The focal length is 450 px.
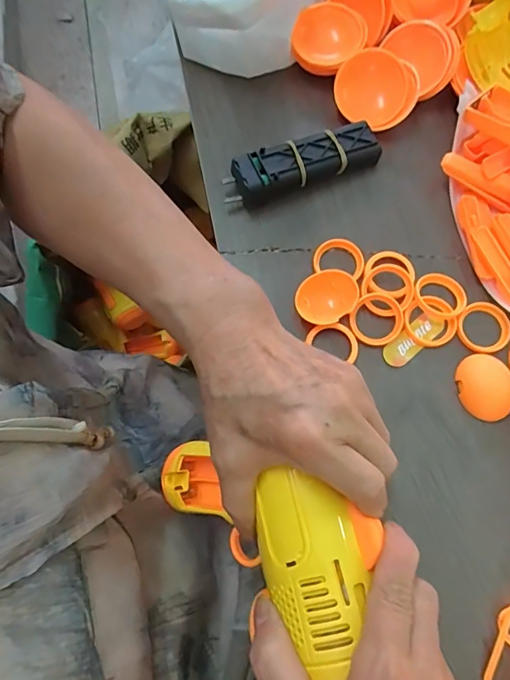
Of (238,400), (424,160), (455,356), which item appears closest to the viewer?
(238,400)

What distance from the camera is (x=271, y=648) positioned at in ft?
0.653

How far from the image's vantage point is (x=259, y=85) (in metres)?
0.366

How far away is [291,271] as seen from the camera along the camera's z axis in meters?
0.322

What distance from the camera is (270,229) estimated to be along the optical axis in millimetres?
332

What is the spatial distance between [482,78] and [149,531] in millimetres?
412

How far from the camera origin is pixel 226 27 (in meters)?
0.329

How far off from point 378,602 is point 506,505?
5.23 inches

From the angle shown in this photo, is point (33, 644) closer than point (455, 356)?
Yes

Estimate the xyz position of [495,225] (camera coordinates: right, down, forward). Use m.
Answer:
(0.169, -0.080, 0.317)

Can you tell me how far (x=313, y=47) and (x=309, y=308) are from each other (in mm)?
216

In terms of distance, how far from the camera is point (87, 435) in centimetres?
24.7

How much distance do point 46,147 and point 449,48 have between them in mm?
304

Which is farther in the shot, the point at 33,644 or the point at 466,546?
the point at 466,546

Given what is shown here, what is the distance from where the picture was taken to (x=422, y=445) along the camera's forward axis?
11.35 inches

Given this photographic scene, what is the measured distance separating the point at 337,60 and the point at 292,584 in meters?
0.368

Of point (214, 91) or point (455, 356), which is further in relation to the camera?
point (214, 91)

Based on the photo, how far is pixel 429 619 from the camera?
201 millimetres

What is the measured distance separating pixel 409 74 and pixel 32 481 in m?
0.365

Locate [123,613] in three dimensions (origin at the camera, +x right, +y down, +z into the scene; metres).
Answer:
(-0.067, 0.140, 0.232)

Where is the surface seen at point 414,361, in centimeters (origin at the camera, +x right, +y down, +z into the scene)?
(10.8, 1.5, 30.5)

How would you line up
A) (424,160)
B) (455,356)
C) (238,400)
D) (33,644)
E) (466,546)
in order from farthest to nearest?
(424,160), (455,356), (466,546), (238,400), (33,644)

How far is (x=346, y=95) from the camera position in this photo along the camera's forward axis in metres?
0.345
